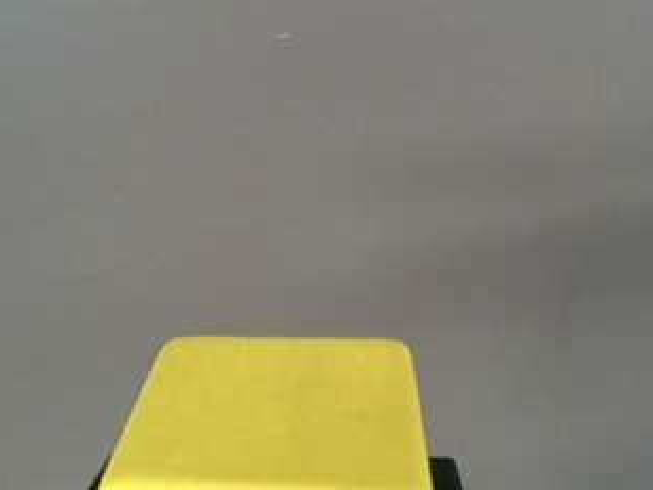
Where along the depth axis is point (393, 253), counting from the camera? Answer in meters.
0.564 m

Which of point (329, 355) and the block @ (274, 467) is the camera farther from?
point (329, 355)

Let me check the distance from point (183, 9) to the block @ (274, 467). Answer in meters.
0.429 m

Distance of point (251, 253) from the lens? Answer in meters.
0.556 m

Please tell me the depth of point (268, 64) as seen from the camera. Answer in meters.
0.520 m

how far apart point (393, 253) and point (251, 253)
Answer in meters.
0.097 m

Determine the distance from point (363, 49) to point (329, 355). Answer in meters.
0.391 m

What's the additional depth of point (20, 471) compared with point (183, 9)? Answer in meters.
0.085 m

